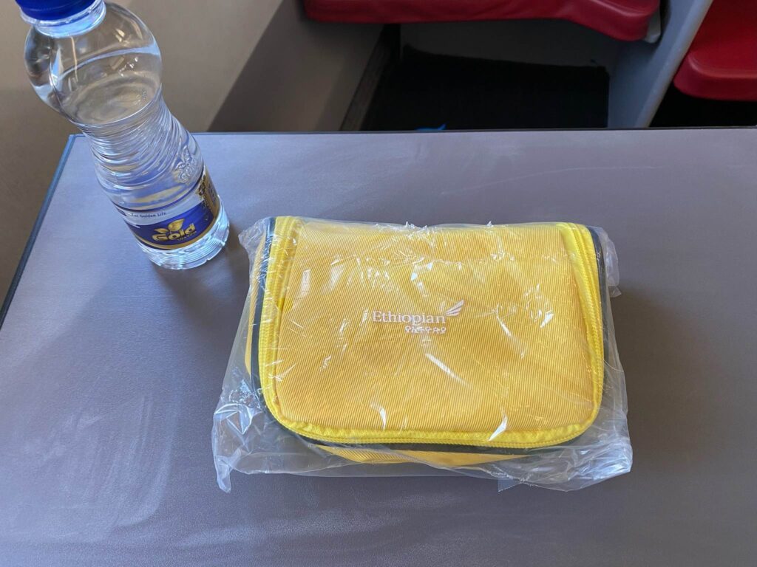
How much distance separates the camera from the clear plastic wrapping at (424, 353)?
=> 18.4in
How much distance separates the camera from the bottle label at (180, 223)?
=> 20.8in
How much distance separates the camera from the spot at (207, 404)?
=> 20.3in
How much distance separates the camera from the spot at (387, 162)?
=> 24.8in
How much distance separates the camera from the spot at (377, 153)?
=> 25.0in
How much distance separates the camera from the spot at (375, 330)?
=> 18.8in
